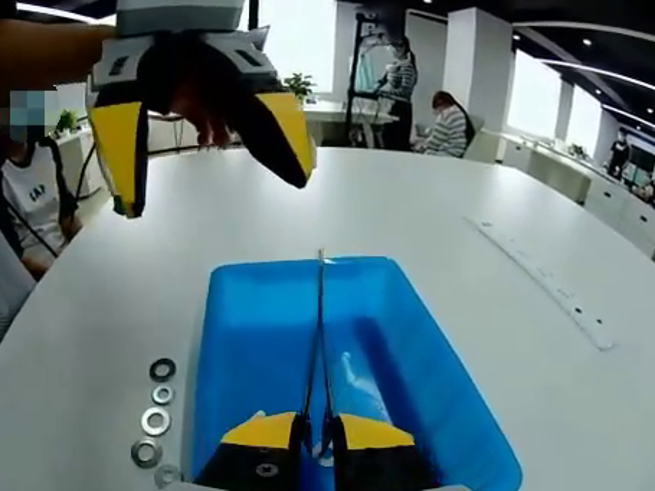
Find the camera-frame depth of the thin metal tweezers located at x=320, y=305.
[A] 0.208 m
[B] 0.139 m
A
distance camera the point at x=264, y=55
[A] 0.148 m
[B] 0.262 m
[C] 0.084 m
A
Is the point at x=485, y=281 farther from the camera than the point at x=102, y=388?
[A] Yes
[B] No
A
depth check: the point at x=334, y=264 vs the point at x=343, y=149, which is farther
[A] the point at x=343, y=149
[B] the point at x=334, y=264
A
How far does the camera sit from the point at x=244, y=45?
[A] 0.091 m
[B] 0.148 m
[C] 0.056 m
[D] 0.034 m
B
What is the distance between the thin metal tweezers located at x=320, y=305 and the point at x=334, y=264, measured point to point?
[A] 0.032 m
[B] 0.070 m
A
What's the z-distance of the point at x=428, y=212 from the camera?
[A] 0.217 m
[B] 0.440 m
B
